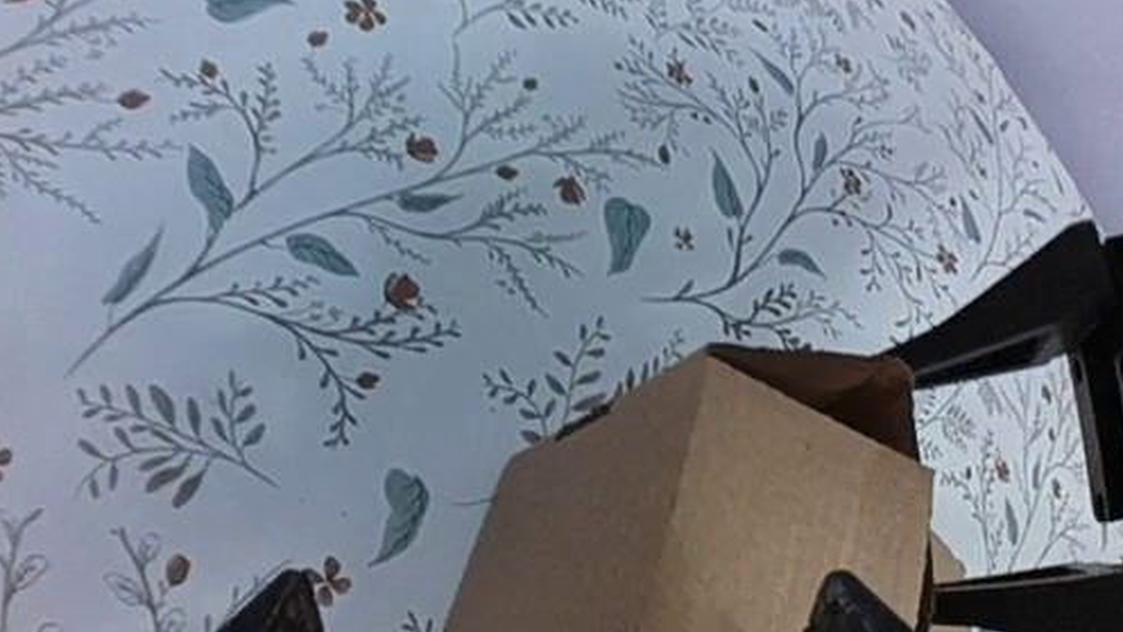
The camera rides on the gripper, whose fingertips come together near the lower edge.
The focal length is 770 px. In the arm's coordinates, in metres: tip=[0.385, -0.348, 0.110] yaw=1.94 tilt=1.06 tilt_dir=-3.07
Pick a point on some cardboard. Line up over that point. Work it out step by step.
Cardboard: pixel (657, 544)
Spot straight below the gripper: (365, 626)
Offset right in the picture: about 0.022 m
Offset up in the picture: about 0.013 m
Picture right, in the arm's axes = (cos(yaw), sin(yaw)) = (cos(1.94), sin(1.94)) = (-0.361, 0.933)
Picture up, in the arm's axes = (-sin(yaw), cos(yaw)) = (-0.933, -0.361)
Move = offset right * picture right + offset up * picture up = 0.022 * (-0.361, 0.933) + 0.013 * (-0.933, -0.361) = (-0.020, 0.016) m
New position = tip + move = (0.385, -0.348) + (-0.020, 0.016) = (0.365, -0.332) m
Length of the move = sqrt((-0.020)^2 + 0.016^2) = 0.026 m
Lined up already (within 0.02 m)? 0.026 >= 0.02, so no
